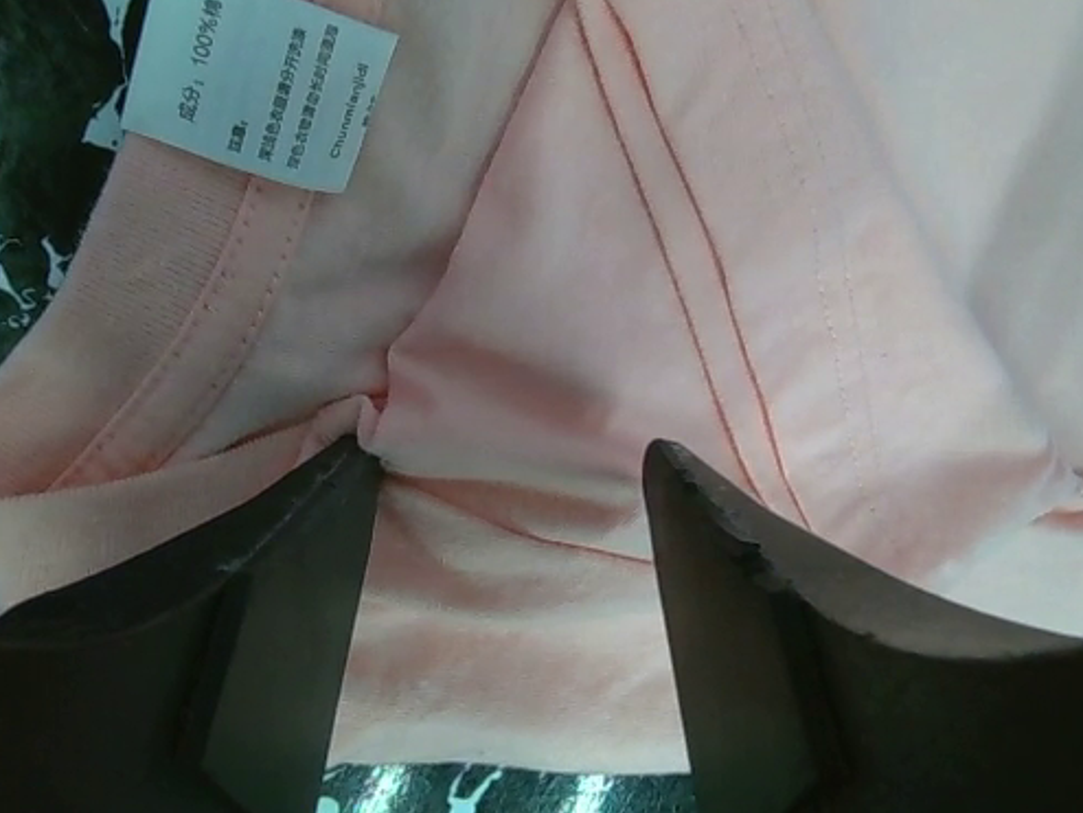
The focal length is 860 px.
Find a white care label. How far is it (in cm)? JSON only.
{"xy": [259, 82], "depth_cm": 12.3}
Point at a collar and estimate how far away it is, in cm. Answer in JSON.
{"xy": [248, 261], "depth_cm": 12.9}
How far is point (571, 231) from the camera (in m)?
0.153
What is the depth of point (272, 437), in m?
0.139
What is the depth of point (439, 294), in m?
0.147
